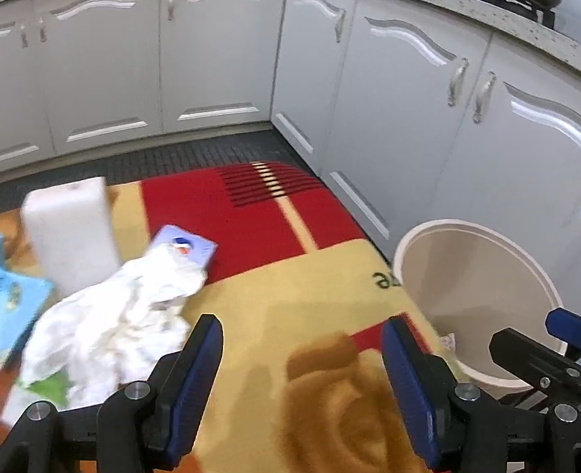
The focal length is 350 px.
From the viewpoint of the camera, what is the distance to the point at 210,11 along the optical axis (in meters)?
1.04

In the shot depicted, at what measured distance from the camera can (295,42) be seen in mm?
1124

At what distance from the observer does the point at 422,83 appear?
68.0cm

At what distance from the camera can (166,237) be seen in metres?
0.26

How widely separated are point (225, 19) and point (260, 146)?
0.54m

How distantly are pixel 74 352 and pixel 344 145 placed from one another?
0.96m

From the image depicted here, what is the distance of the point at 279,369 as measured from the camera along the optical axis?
21.7 cm

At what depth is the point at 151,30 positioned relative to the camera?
3.275 ft

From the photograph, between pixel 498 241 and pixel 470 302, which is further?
pixel 470 302

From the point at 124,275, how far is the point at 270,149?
1245 millimetres

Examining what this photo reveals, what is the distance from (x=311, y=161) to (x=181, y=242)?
3.292ft

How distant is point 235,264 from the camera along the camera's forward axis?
0.910ft

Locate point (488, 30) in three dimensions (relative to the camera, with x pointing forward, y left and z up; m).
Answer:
(0.486, -0.357, 0.379)

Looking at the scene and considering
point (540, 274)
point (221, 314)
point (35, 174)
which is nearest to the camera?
point (221, 314)

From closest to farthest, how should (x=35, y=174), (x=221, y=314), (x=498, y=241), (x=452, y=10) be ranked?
(x=221, y=314)
(x=498, y=241)
(x=452, y=10)
(x=35, y=174)

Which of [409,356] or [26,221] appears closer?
[409,356]

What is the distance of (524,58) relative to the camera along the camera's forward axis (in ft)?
1.45

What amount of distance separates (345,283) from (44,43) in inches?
48.98

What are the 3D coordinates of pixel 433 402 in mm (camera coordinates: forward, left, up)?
(73, -34, -40)

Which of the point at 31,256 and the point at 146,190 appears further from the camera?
the point at 146,190

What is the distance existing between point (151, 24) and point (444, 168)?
1039mm

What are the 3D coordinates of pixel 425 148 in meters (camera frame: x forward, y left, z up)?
(0.725, -0.298, 0.197)

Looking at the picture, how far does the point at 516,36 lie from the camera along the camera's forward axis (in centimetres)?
42.0
